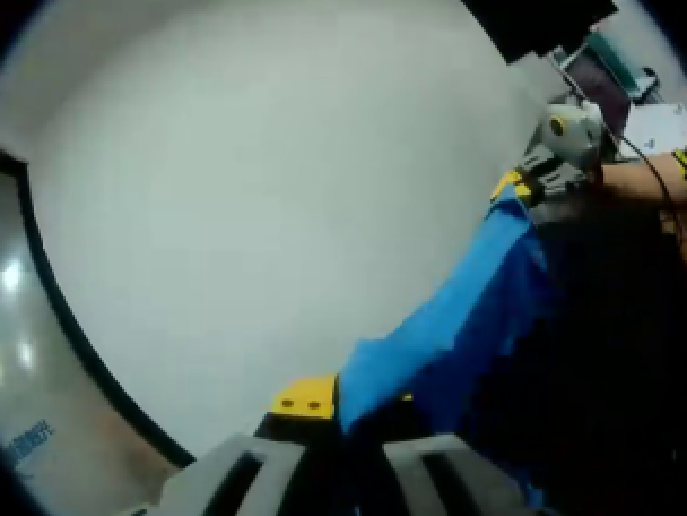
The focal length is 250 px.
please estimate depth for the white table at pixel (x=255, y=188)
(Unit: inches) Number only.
25.6

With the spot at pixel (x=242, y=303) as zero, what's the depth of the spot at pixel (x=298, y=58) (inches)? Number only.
3.8

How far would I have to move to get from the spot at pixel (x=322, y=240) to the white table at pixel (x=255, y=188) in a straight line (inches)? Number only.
9.3

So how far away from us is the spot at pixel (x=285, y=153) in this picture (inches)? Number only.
26.8

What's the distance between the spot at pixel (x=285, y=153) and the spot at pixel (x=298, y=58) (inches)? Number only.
17.2

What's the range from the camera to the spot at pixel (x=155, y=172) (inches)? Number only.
22.0

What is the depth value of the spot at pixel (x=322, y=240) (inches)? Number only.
27.4

